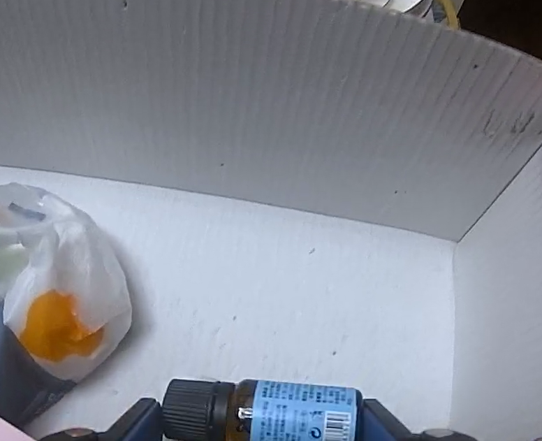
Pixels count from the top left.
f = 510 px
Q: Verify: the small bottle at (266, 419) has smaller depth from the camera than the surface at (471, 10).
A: Yes.
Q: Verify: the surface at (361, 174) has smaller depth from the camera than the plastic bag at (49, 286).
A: No.
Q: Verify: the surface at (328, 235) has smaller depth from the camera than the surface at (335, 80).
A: No.
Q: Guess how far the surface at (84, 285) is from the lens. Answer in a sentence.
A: That's 160 millimetres.
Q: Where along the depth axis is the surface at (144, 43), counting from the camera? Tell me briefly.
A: Approximately 158 millimetres.
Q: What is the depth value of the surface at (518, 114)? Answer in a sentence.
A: It's about 158 millimetres away.
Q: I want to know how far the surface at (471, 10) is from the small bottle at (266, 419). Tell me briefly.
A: Best guess: 1823 millimetres.
